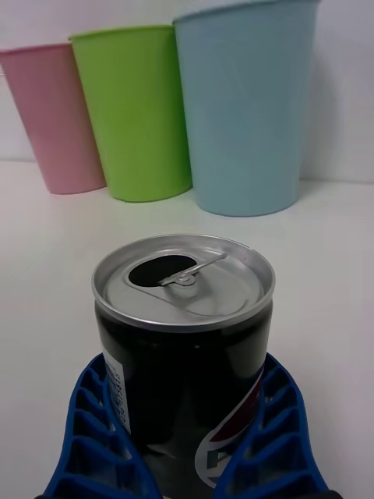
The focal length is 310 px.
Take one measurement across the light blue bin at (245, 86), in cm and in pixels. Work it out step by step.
Physical size ~ 13.9 cm
Opposite edges: (185, 107), (303, 107)
Size in pixels = 303 - 185 = 118 px
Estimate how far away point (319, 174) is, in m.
0.48
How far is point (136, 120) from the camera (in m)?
0.41
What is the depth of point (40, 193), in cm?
56.8
